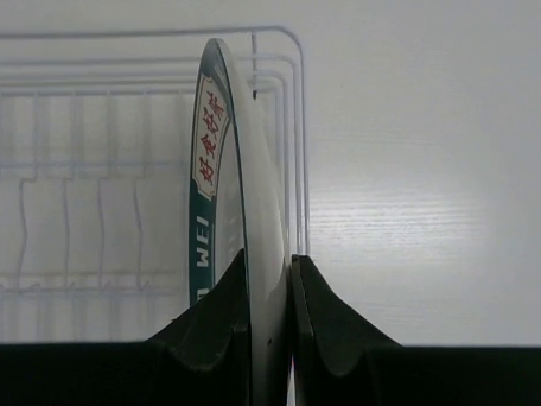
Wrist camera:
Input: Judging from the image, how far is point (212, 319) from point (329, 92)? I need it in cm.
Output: About 35.2 cm.
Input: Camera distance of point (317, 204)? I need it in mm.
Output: About 415 mm.
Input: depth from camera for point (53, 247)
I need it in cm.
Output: About 41.2 cm.
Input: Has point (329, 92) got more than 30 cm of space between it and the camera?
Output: Yes.
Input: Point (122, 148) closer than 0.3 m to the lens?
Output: No.
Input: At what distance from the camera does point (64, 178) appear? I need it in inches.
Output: About 16.2 in.
